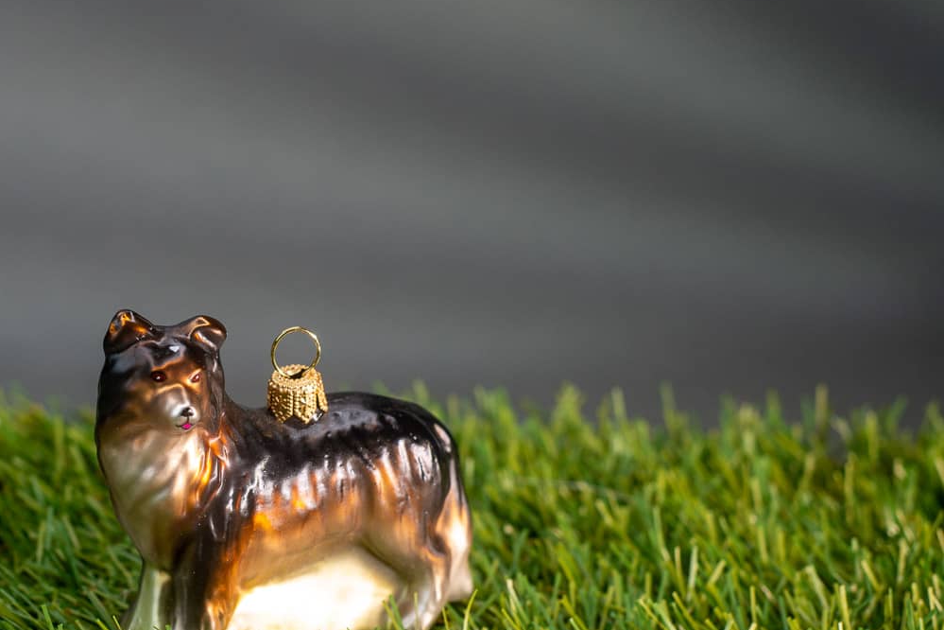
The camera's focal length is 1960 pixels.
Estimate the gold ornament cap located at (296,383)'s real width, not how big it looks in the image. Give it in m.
0.011 m

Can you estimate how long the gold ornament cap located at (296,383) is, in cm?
2.0 cm

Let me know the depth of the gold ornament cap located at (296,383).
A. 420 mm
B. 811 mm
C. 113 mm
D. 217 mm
A

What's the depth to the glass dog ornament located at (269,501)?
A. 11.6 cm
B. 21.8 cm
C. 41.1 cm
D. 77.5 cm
C

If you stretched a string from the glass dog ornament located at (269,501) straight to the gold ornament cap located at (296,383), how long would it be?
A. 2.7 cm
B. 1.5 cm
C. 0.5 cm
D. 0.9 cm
A

